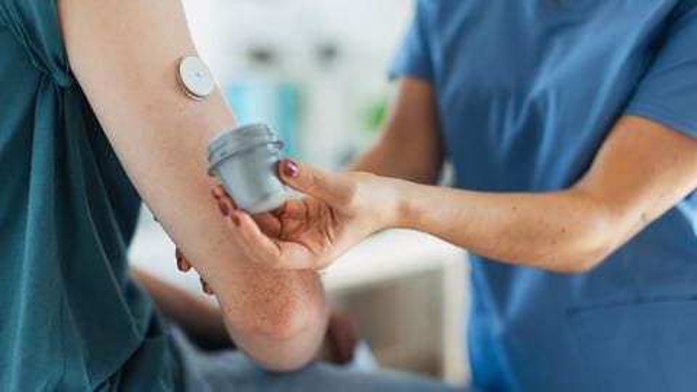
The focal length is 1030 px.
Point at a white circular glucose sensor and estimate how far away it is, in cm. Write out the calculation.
Pixel: (195, 77)
Endpoints: (185, 57), (205, 98)
Apparent size = √((205 − 185)² + (98 − 57)²) = 46 px
Physical size ≈ 3.5 cm
Depth = focal length × physical size / apparent size = 1030 × 3.5 / 46 = 78.4 cm
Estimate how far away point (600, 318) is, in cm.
102.3
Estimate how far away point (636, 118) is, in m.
0.916
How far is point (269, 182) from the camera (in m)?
0.718
